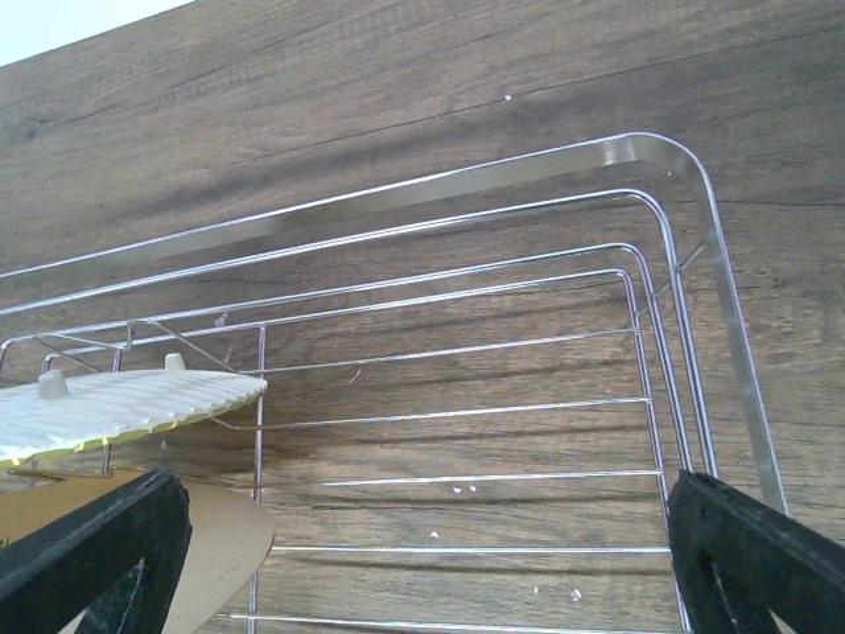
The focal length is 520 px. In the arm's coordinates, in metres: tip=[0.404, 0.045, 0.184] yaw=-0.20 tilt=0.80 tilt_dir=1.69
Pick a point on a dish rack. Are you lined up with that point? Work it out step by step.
Dish rack: at (503, 507)
Spot straight below the gripper: (535, 491)
Gap right in the picture: about -0.016 m
Gap up in the picture: about -0.007 m
Picture right, in the arm's axes = (cos(yaw), sin(yaw)) = (cos(-0.20), sin(-0.20)) = (0.980, -0.199)
Picture up, in the arm's axes = (-sin(yaw), cos(yaw)) = (0.199, 0.980)
Move = gap right * picture right + gap up * picture up = -0.016 * (0.980, -0.199) + (-0.007) * (0.199, 0.980) = (-0.017, -0.004) m
Goal = tip + move = (0.404, 0.045) + (-0.017, -0.004) = (0.387, 0.041) m
Length of the move = sqrt((-0.017)^2 + (-0.004)^2) = 0.017 m
Lined up (within 0.02 m)? 0.017 < 0.02, so yes
